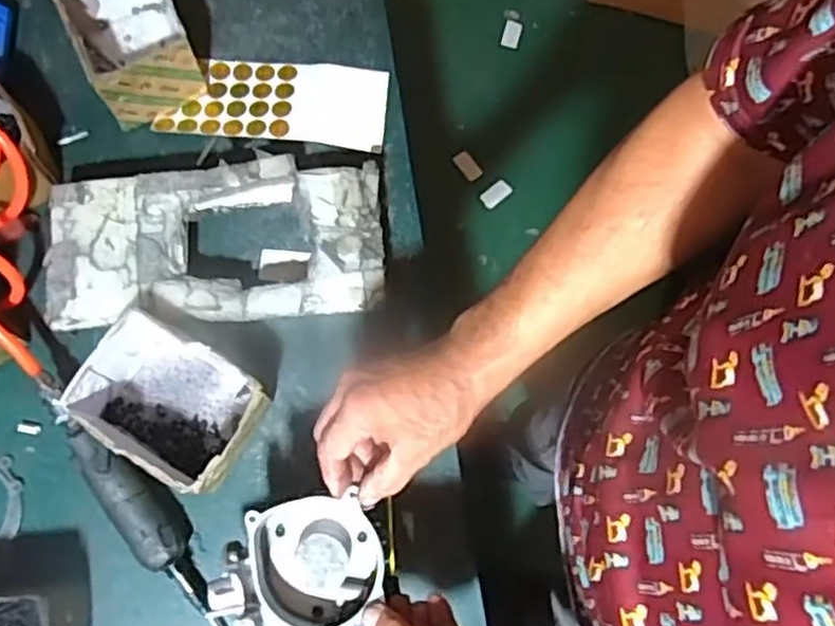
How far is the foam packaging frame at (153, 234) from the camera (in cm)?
71.2
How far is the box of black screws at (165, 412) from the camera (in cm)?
66.2
